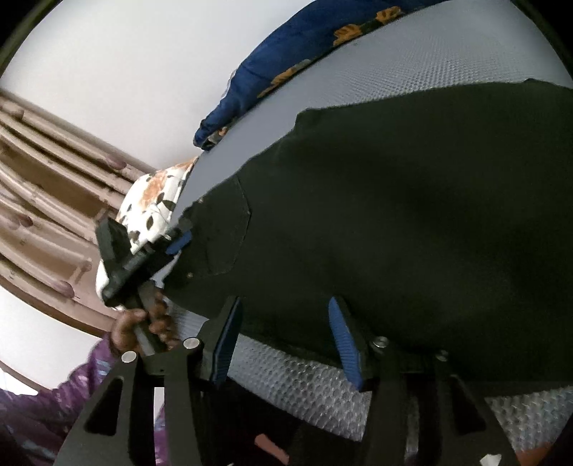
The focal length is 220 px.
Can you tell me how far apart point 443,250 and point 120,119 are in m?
1.152

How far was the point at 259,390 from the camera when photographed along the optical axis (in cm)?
13.7

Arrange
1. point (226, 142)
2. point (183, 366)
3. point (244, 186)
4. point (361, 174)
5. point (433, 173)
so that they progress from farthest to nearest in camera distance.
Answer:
1. point (226, 142)
2. point (244, 186)
3. point (361, 174)
4. point (433, 173)
5. point (183, 366)

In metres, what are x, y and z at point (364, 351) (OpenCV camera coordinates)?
(0.029, 0.039, 0.070)

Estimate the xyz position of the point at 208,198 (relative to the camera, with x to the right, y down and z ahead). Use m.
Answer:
(-0.105, -0.061, 0.285)

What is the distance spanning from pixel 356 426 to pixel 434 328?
0.063 m

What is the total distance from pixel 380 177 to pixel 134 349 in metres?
0.364

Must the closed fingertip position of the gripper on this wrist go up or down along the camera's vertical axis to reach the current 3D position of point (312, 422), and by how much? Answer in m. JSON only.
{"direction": "down", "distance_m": 0.068}

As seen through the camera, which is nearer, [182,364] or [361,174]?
[182,364]

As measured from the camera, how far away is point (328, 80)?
266mm

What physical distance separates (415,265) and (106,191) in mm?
1249

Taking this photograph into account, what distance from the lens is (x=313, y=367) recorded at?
117 mm

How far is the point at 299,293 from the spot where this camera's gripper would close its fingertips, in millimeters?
18

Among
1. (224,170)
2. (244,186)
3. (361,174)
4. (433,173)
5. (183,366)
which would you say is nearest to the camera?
(183,366)

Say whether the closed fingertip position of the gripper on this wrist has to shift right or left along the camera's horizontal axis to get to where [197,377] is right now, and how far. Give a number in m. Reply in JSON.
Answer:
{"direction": "left", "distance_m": 0.031}

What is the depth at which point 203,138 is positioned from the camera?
0.627 metres

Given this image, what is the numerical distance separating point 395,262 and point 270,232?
4.31 inches

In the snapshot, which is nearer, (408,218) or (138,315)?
(408,218)

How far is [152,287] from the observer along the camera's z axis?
0.271 meters

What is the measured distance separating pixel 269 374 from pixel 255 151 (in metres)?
0.319

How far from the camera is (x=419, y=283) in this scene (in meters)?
0.090

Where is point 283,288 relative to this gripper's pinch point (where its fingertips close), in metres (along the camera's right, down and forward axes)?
(-0.003, -0.004, 0.027)

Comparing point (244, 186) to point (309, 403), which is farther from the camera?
point (244, 186)

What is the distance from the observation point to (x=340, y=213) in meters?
0.140

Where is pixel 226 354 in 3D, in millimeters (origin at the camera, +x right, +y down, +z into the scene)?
(-24, 45, 80)

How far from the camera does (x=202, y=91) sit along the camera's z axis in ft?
1.822

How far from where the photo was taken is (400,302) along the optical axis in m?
0.095
